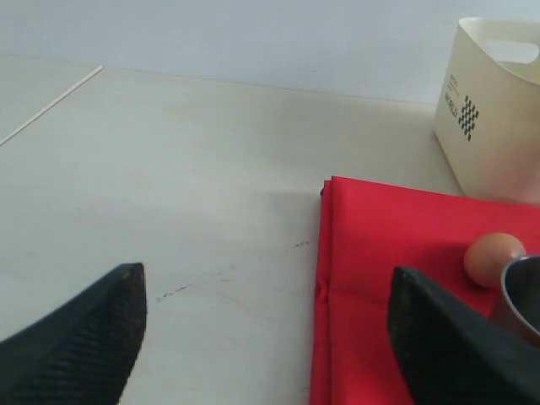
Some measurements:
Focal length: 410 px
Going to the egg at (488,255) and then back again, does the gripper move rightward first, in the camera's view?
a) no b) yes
b)
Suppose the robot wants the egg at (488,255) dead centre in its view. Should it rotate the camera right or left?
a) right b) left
a)
